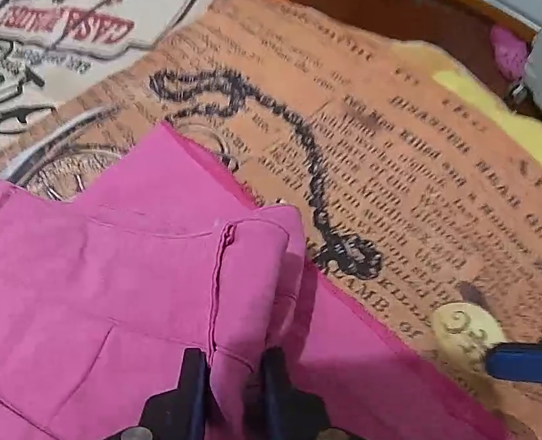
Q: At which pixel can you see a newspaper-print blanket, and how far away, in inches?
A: column 416, row 167, 8.8 inches
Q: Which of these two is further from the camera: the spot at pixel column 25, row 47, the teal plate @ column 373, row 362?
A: I can't tell, because I don't see any teal plate.
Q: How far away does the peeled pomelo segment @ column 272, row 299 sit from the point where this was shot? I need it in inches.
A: This image doesn't seem to have a peeled pomelo segment in it.
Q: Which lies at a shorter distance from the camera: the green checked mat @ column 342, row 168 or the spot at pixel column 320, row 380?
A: I'd need a view that shows the green checked mat, and this one doesn't.
